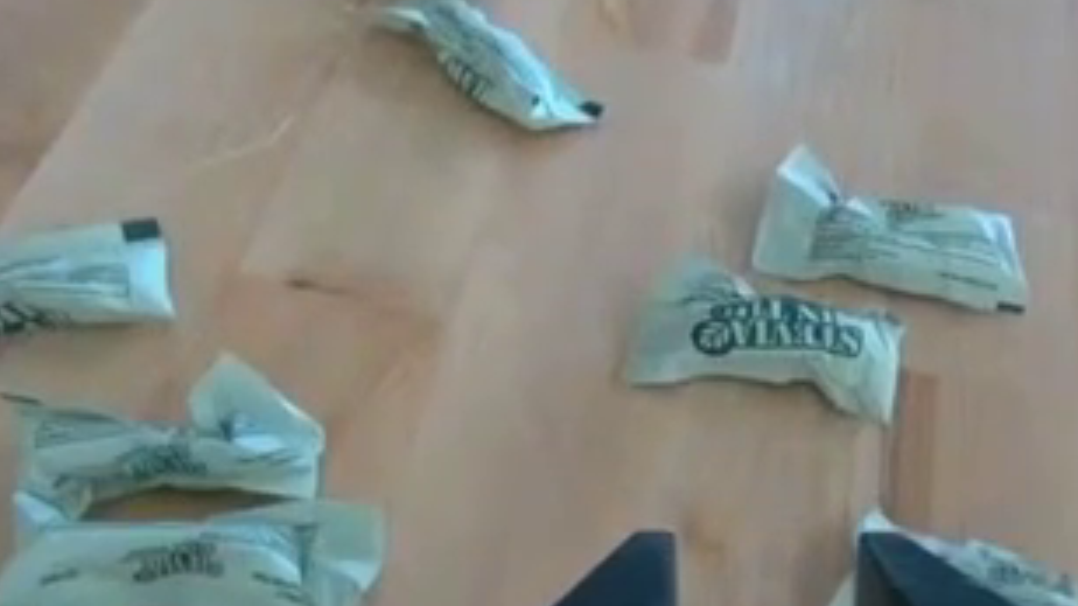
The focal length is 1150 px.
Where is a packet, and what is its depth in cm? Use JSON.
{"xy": [936, 250], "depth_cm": 24.3}
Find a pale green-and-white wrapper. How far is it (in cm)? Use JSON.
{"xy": [264, 576], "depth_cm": 17.8}
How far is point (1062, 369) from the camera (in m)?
0.242
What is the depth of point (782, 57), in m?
0.284
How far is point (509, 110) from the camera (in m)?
0.251
